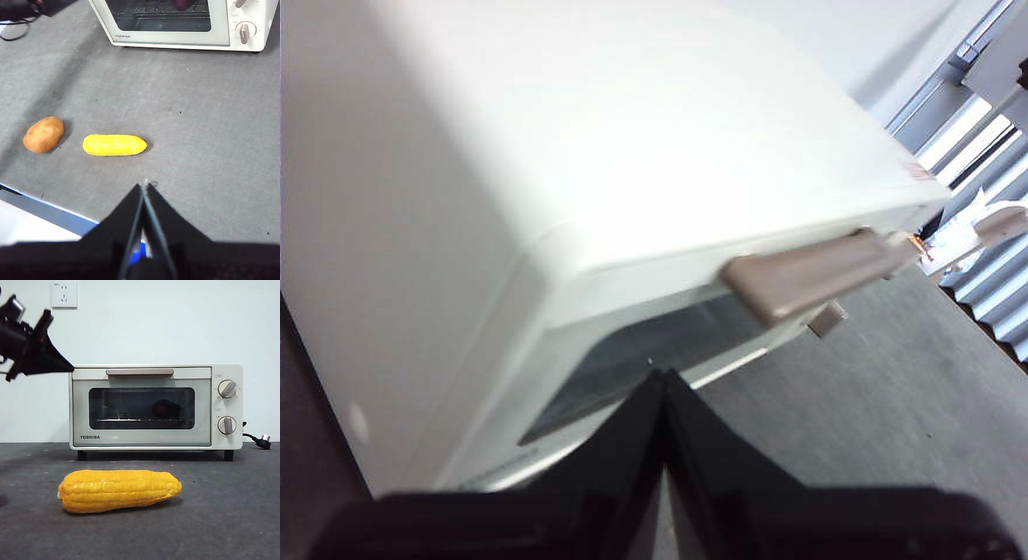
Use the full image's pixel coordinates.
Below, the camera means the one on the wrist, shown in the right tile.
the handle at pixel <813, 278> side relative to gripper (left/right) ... Right
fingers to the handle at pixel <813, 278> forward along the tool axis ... 0.096 m
